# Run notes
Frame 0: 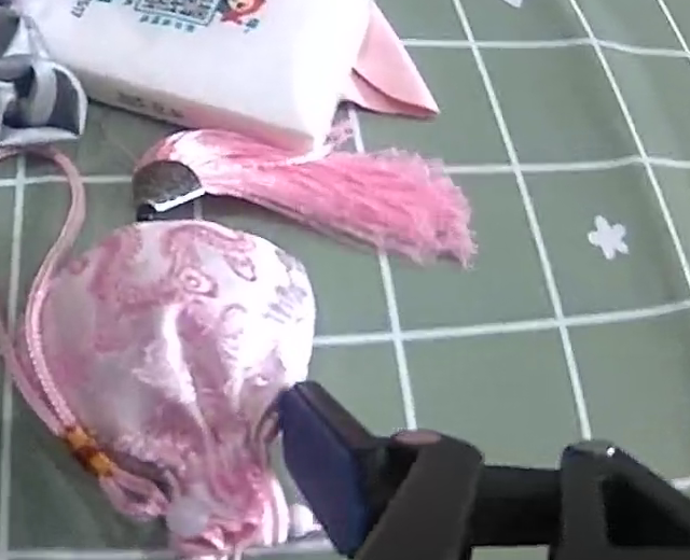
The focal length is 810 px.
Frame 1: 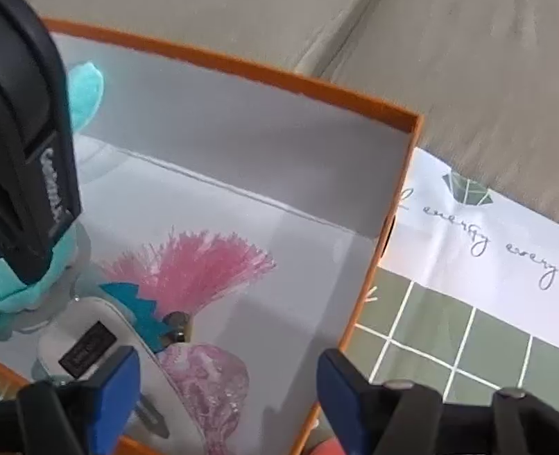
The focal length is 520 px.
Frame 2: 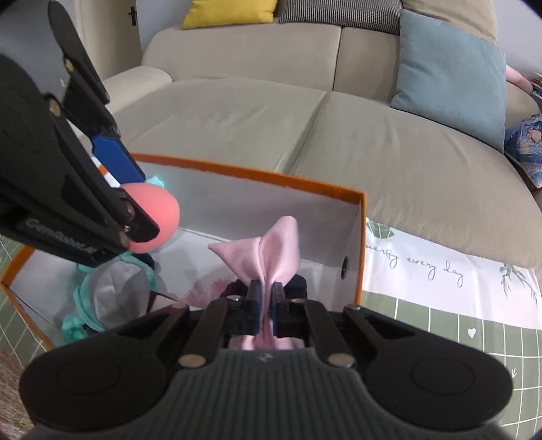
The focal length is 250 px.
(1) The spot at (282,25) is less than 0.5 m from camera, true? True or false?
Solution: false
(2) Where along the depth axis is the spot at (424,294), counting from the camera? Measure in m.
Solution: The range from the camera to the spot at (424,294) is 0.255 m.
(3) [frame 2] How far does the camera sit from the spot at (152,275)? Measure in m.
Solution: The spot at (152,275) sits 0.254 m from the camera.
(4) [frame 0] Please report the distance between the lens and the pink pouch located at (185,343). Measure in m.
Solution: The pink pouch located at (185,343) has a depth from the camera of 0.150 m.
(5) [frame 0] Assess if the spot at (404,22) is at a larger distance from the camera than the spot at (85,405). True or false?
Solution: true
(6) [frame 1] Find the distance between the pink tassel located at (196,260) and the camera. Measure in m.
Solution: Relative to the camera, the pink tassel located at (196,260) sits at a depth of 0.333 m.
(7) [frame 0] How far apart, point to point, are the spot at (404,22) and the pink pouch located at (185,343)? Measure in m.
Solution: The distance from the spot at (404,22) to the pink pouch located at (185,343) is 0.145 m.
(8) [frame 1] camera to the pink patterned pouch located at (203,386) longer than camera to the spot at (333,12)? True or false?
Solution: false
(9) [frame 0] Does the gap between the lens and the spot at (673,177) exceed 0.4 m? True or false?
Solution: false
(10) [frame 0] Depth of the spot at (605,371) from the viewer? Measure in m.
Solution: Seen from the camera, the spot at (605,371) lies at a depth of 0.204 m.
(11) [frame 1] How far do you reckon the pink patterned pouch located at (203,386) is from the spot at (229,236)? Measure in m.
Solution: Going straight from the pink patterned pouch located at (203,386) to the spot at (229,236) covers 0.118 m.
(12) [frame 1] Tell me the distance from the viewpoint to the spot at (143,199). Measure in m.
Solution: The z-distance from the camera to the spot at (143,199) is 0.364 m.
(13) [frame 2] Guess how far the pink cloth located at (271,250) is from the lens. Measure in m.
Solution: The distance between the lens and the pink cloth located at (271,250) is 0.172 m.
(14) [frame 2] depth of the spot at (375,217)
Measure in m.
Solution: The spot at (375,217) has a depth from the camera of 0.361 m.
